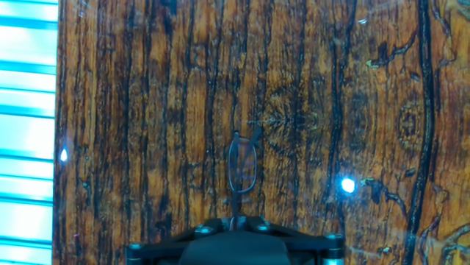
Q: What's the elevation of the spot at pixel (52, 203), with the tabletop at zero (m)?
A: 0.000
